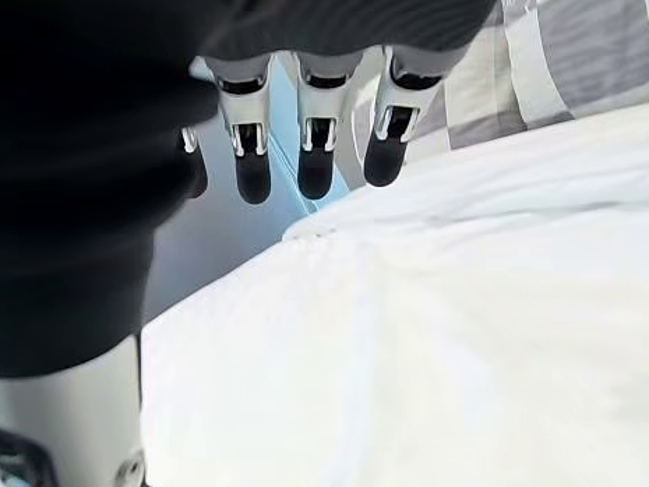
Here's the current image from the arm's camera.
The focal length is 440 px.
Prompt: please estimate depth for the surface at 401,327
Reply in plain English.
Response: I'd estimate 16.1 inches.

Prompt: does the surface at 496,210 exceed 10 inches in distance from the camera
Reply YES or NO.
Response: YES

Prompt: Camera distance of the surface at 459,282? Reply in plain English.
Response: I'd estimate 17.0 inches.

